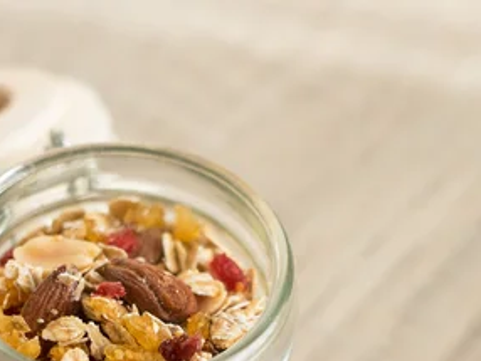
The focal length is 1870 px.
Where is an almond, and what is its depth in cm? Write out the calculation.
Location: (152, 289)
Edge pixels: (103, 266), (195, 311)
Span in pixels = √((195 − 103)² + (311 − 266)²) = 102 px
Actual span ≈ 2.4 cm
Distance from the camera = focal length × actual span ÷ span in pixels = 1870 × 2.4 ÷ 102 = 44.0 cm
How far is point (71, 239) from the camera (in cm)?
45.5
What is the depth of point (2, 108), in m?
0.525
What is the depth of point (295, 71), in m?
0.600
